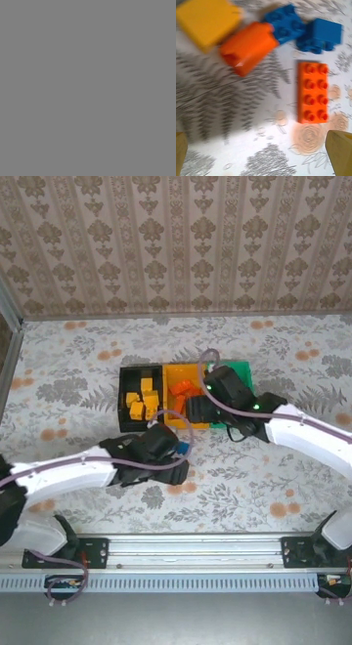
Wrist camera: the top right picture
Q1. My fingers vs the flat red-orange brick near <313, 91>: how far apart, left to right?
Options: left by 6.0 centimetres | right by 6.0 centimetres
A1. right by 6.0 centimetres

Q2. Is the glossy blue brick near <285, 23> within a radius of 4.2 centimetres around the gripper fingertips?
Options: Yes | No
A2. No

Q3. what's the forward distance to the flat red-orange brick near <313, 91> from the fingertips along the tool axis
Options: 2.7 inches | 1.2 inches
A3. 2.7 inches

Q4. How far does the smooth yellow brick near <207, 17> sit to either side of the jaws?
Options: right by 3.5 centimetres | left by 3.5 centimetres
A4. left by 3.5 centimetres

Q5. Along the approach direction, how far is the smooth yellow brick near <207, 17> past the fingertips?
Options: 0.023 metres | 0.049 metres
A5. 0.049 metres

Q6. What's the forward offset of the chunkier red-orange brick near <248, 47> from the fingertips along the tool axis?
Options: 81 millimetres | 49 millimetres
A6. 49 millimetres

